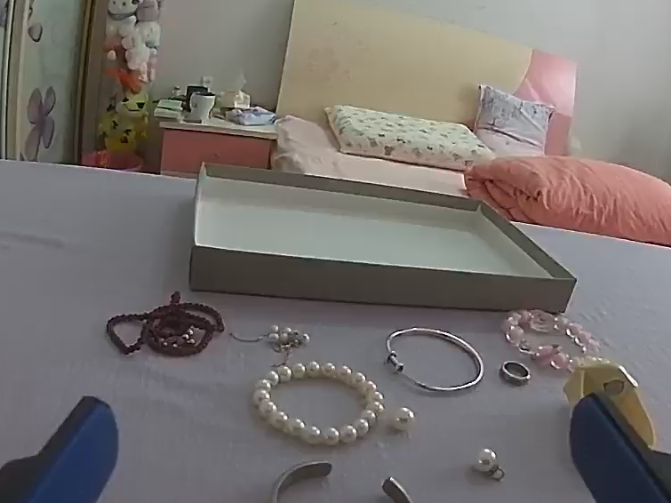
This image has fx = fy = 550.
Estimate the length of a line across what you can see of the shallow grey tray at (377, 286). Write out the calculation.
Physical size ≈ 34.1 cm
Edges: (192, 226), (548, 254)
Size in the image = √((548 - 192)² + (254 - 226)²) = 357 px
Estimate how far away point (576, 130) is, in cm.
279.2
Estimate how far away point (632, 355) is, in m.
0.421
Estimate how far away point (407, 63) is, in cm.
238.9
